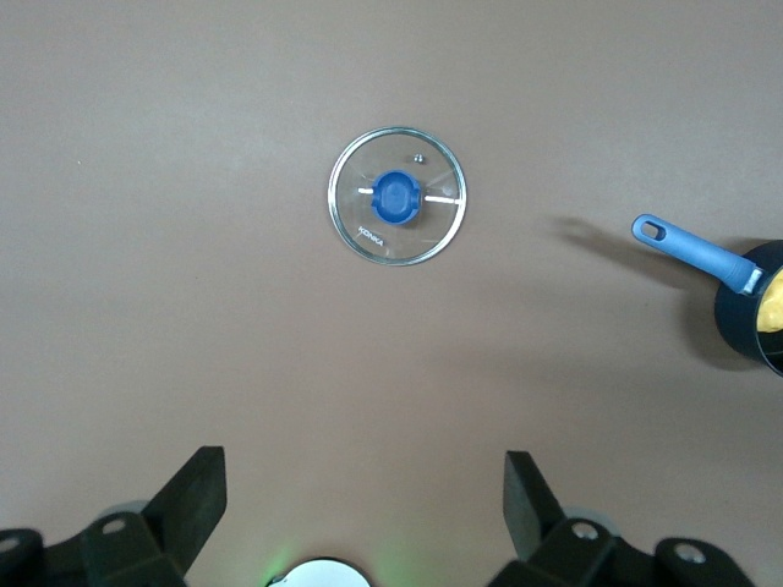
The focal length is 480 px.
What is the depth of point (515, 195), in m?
0.597
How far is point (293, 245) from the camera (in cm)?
61.7
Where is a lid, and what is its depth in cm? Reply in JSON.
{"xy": [398, 213], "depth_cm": 54.5}
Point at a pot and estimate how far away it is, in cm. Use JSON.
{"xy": [740, 330], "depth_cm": 56.2}
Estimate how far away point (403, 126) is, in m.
0.585
